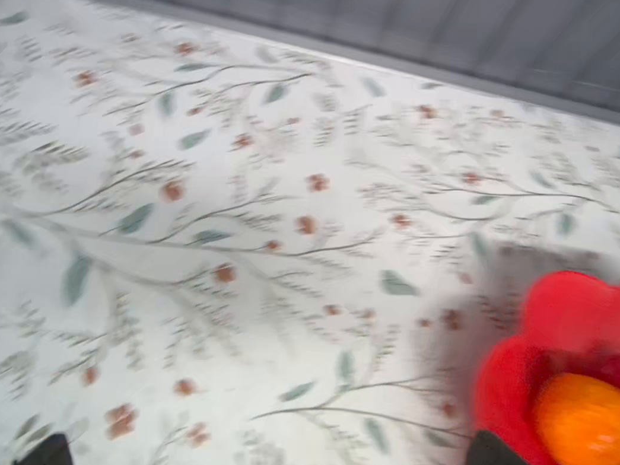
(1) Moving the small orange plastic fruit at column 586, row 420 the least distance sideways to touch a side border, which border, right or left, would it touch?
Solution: right
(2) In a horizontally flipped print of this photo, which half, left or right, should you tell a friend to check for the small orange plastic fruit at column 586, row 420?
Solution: left
